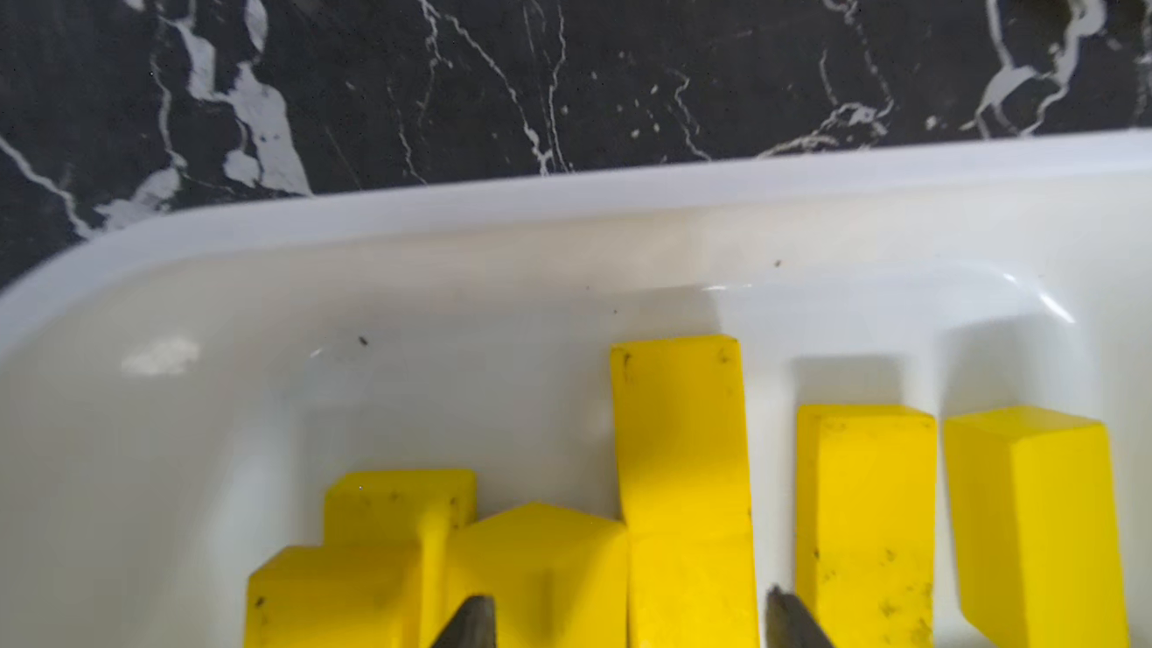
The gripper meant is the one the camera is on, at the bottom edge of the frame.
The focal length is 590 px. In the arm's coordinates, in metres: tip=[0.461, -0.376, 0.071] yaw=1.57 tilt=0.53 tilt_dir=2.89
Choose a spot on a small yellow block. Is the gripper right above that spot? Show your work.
Small yellow block: pixel (1029, 474)
Going straight down, the gripper lands at: (616, 555)
Offset right in the image: about 0.091 m
Offset up in the image: about 0.014 m
Image right, in the arm's axes = (cos(yaw), sin(yaw)) = (cos(1.57), sin(1.57)) = (0.001, 1.000)
Image up, in the arm's axes = (-sin(yaw), cos(yaw)) = (-1.000, 0.001)
Move = offset right * image right + offset up * image up = 0.091 * (0.001, 1.000) + 0.014 * (-1.000, 0.001) = (-0.014, 0.091) m
New position = tip + move = (0.461, -0.376) + (-0.014, 0.091) = (0.447, -0.285) m
Distance to move = sqrt((-0.014)^2 + 0.091^2) = 0.092 m
Lined up (within 0.02 m)? 0.092 >= 0.02, so no
